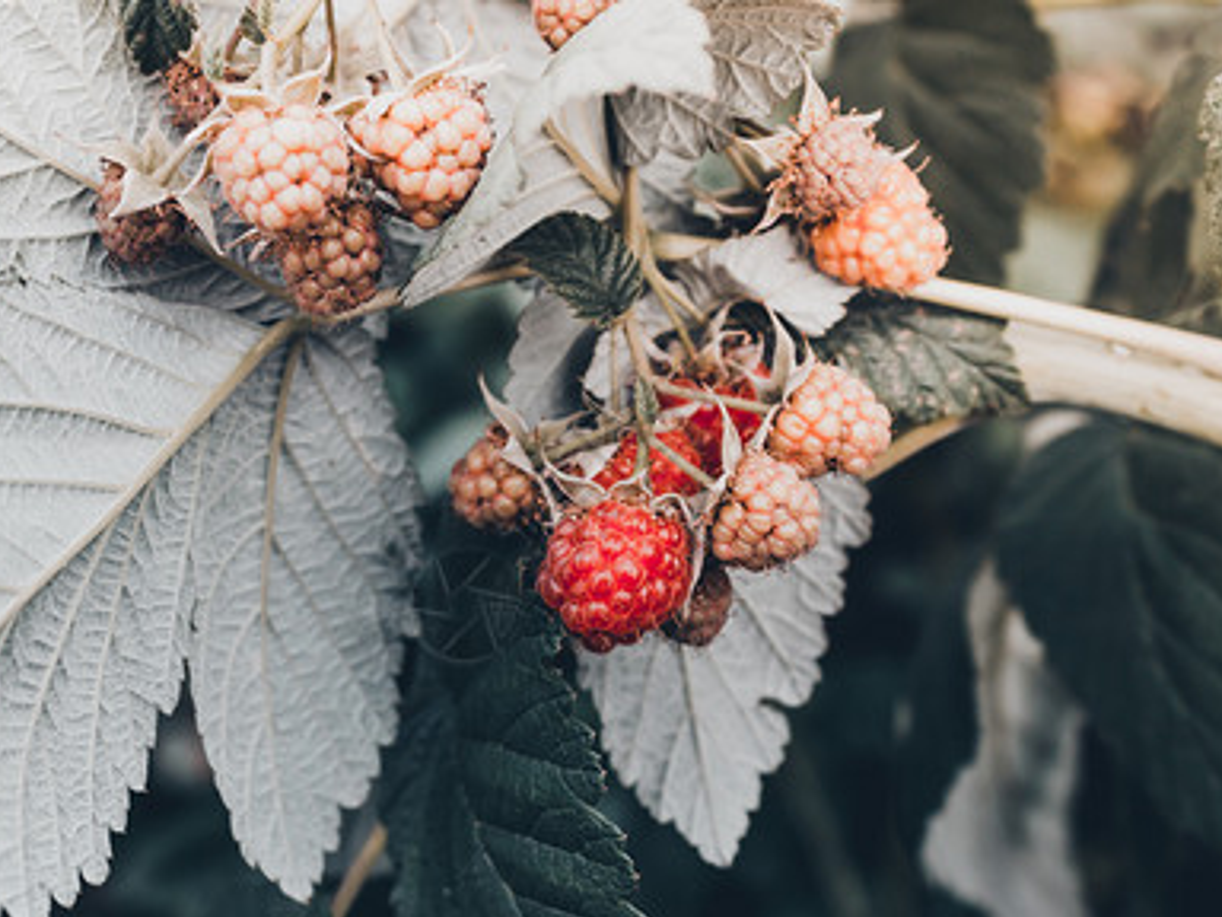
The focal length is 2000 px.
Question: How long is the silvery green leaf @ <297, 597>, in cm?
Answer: 7.1

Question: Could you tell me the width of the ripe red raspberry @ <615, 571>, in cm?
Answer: 1.7

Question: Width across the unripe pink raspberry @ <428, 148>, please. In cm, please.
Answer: 1.5

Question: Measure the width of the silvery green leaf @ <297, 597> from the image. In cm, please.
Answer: 2.8

